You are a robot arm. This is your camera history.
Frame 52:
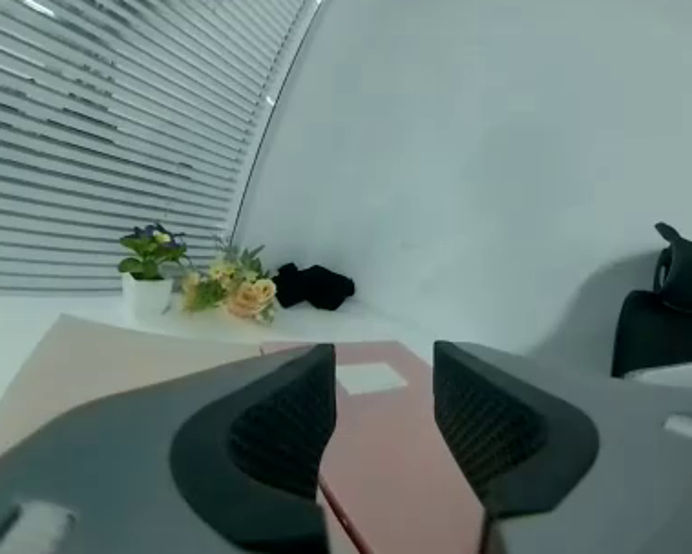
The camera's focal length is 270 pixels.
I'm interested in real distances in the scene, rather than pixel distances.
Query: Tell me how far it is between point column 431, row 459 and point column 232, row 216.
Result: Just about 59.3 centimeters.
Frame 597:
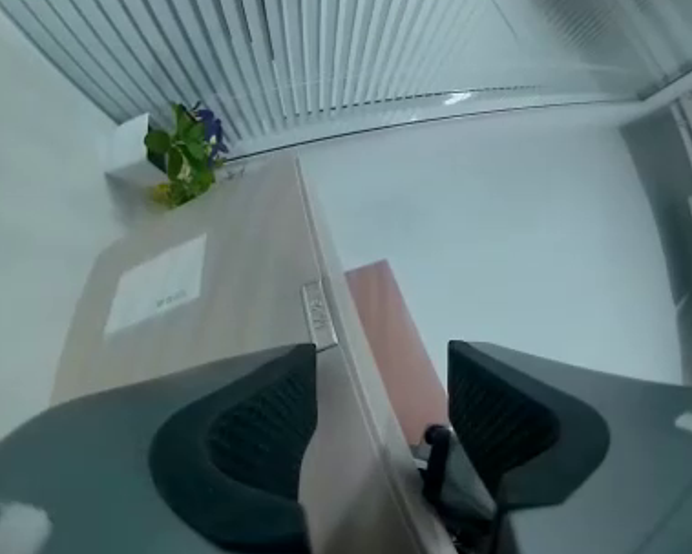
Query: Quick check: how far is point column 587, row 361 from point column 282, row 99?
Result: Best guess: 133.9 centimeters.
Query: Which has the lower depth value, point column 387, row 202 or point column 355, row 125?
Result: Point column 355, row 125, by the look of it.
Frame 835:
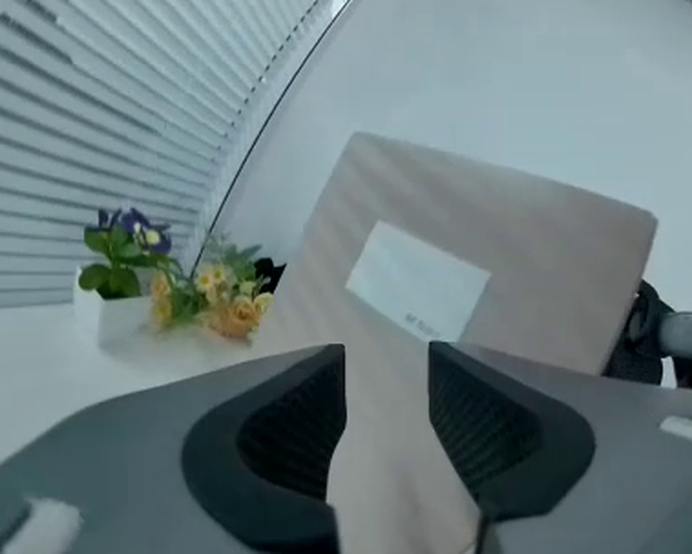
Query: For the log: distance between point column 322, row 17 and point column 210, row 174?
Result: 37.4 centimeters or so.
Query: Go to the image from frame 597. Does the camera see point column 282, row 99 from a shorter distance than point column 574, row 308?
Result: yes
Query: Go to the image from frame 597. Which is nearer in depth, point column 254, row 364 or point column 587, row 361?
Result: Pretty sure it's point column 254, row 364.
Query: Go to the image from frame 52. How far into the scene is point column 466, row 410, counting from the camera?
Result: Point column 466, row 410 sits about 9.4 centimeters away.
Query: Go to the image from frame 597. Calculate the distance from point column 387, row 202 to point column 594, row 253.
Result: It comes to 91.6 centimeters.
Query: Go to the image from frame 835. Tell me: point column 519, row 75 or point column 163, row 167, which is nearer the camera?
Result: Looks like point column 163, row 167.
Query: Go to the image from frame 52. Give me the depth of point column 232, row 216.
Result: Somewhere near 62.1 centimeters.
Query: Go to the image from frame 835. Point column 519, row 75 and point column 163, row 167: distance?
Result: roughly 89.1 centimeters
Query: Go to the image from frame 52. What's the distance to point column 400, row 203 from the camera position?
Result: The camera is 73.2 centimeters from point column 400, row 203.
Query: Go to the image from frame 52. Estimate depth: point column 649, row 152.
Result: The depth is 38.2 centimeters.
